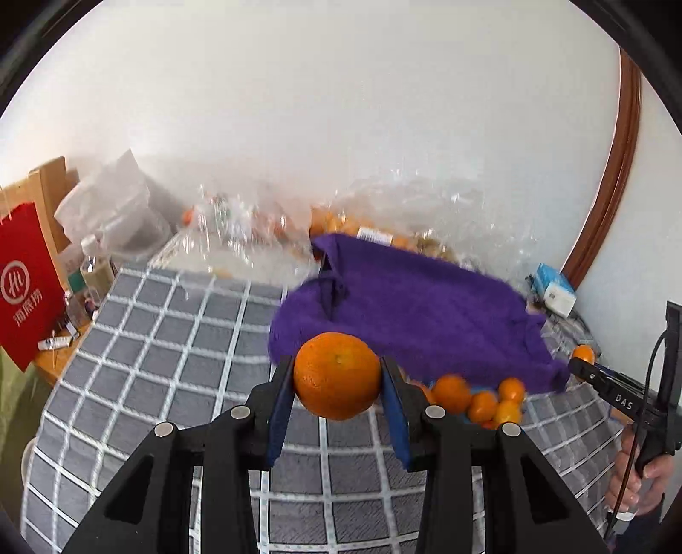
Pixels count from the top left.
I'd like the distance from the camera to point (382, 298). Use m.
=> 0.335 m.
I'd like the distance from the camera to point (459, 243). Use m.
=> 0.452 m.
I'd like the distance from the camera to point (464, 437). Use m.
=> 0.061 m.
